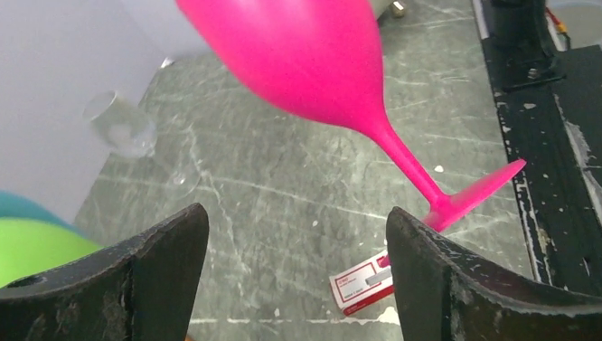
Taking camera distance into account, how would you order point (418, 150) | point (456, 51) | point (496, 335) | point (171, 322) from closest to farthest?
point (496, 335), point (171, 322), point (418, 150), point (456, 51)

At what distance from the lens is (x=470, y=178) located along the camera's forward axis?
42.2 centimetres

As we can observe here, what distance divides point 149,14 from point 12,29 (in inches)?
11.79

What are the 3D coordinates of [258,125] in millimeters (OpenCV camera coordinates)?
(-68, -74, 644)

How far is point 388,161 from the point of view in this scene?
0.485 m

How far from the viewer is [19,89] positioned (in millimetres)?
661

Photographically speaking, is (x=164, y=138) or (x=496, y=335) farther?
(x=164, y=138)

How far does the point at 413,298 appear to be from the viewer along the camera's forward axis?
11.0 cm

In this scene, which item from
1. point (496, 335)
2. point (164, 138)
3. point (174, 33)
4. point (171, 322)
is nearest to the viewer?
point (496, 335)

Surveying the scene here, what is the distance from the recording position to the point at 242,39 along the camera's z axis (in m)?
0.175

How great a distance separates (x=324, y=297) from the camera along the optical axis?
412mm

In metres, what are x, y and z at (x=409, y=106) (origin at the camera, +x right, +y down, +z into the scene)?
(0.148, -0.088, 0.527)

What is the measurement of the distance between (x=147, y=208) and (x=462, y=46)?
54.3cm

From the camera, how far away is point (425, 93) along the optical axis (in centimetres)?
52.8

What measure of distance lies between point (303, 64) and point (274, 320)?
1.072ft

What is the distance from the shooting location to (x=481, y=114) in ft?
1.533

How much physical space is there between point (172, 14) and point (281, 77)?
832 mm

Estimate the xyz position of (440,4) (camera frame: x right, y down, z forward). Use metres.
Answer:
(0.232, -0.274, 0.635)

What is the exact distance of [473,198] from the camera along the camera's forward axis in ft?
0.480

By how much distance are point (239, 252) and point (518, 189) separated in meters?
0.329

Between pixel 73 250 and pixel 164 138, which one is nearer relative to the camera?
pixel 73 250

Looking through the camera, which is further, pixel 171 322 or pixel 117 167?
pixel 117 167

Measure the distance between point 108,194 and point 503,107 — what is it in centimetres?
65.3
